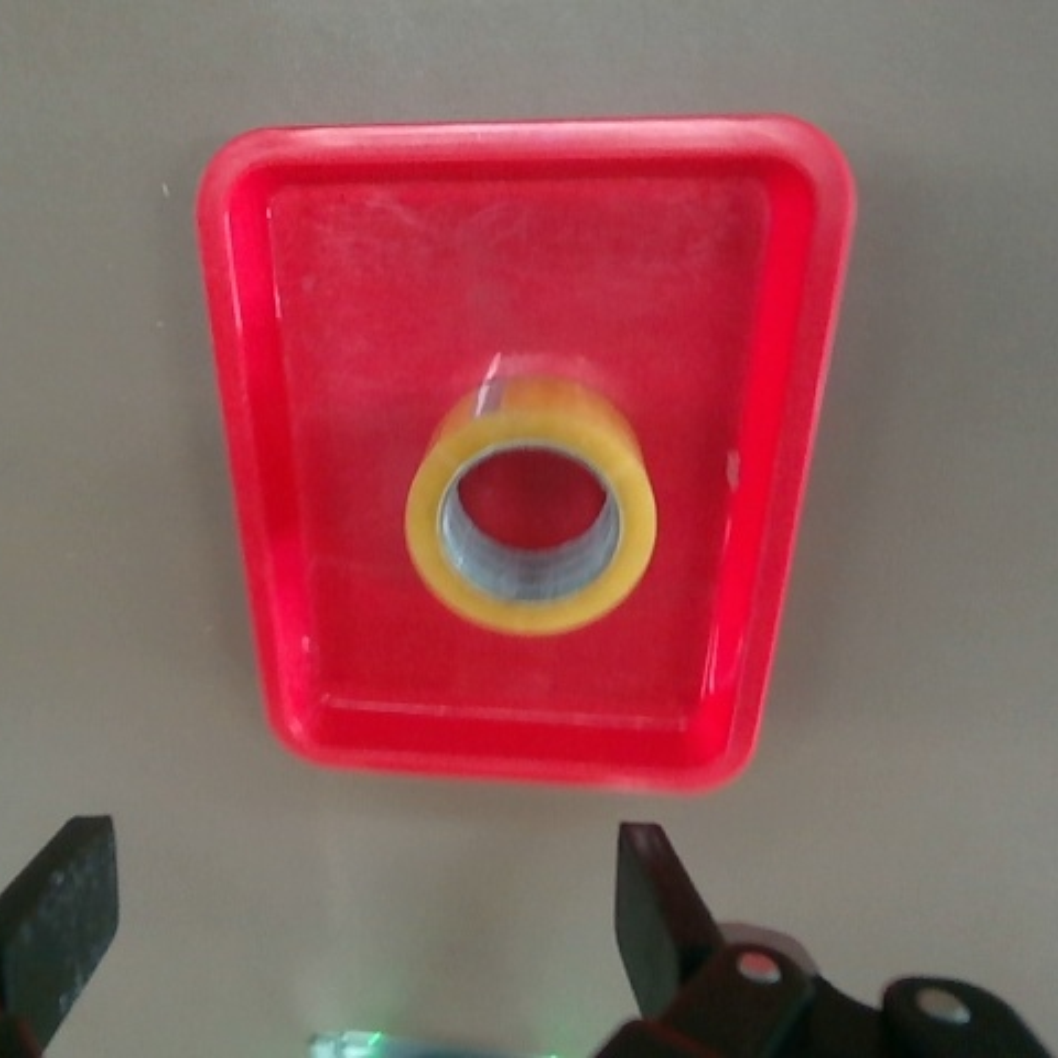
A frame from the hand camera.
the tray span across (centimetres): 26.5
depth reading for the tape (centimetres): 39.1
